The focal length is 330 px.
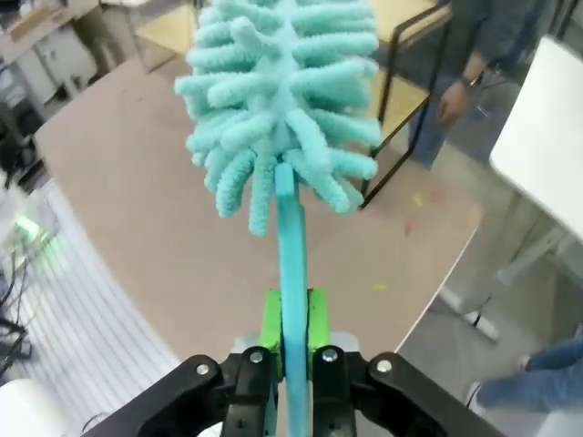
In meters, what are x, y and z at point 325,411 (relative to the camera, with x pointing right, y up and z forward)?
(0.009, -0.049, 0.077)

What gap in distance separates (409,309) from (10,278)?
107.5 centimetres

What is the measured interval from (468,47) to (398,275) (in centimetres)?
58.9

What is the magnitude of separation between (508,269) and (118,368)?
1181 millimetres

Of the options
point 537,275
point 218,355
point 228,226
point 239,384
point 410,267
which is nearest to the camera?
point 239,384

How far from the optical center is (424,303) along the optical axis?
52.5cm

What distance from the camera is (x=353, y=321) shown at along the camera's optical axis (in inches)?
20.44

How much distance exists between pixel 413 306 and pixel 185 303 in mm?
394

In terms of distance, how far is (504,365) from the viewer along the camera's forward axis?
3.823ft

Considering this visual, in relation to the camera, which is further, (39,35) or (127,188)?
(39,35)

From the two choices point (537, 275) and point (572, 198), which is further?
point (537, 275)

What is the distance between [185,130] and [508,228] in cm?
164.5

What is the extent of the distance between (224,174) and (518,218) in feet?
6.317

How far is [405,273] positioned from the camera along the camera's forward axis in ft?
1.819

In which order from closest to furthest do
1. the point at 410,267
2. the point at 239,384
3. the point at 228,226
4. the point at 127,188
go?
the point at 239,384 < the point at 410,267 < the point at 228,226 < the point at 127,188

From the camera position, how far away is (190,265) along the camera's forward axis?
0.586 meters

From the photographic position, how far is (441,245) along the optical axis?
0.576 meters

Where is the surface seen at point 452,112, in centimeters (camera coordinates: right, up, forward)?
(40.7, 28.8, 73.3)

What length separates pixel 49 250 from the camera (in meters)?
0.786

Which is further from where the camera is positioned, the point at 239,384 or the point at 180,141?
the point at 180,141

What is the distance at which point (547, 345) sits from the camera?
46.08 inches

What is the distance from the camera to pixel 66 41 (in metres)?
1.728

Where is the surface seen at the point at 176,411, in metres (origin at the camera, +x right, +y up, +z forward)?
(-0.034, -0.054, 0.081)
